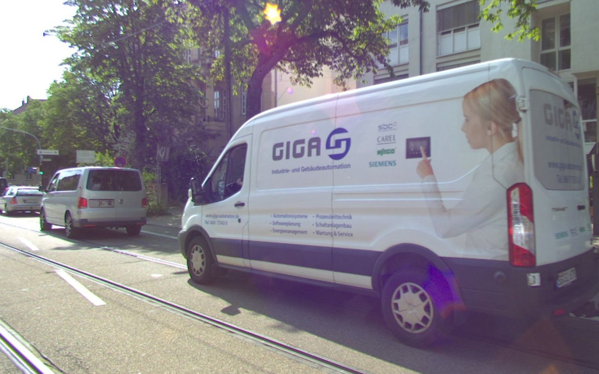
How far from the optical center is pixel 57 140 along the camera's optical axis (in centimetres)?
4447

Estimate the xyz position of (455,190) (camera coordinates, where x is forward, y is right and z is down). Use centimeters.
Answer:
(358, 131, 3)

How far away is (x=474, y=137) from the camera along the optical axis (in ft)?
11.5

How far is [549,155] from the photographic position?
3.12 metres

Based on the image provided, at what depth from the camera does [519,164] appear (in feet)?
10.7

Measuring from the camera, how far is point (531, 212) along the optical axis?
10.4 ft

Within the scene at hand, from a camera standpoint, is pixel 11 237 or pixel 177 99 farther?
pixel 177 99

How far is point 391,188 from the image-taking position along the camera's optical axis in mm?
4051

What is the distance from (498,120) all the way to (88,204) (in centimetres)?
1122

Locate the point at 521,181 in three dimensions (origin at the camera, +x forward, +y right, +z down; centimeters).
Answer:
(321, 168, -4)

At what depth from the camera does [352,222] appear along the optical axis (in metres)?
4.39

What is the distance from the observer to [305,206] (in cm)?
489

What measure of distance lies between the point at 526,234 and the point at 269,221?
9.86 ft

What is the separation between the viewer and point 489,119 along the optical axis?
3429 millimetres

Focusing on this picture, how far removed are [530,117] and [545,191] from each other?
1.82 feet

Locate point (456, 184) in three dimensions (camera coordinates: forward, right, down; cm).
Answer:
(359, 132, -2)

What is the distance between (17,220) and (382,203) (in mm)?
21302

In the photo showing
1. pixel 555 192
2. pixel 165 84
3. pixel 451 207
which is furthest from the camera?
pixel 165 84

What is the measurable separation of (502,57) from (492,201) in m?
1.12

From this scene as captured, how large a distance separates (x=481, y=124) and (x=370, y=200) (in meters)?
1.26

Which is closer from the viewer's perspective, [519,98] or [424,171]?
[519,98]

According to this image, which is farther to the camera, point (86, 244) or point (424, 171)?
point (86, 244)

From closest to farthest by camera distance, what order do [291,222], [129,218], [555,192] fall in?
[555,192] < [291,222] < [129,218]
